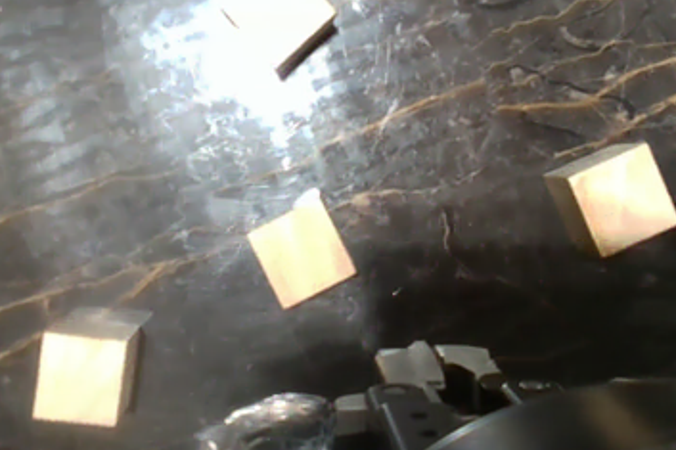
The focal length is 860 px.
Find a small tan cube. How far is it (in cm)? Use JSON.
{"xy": [608, 188], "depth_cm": 30.0}
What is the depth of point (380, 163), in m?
0.332
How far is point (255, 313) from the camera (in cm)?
33.4
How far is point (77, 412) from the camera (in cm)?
30.4
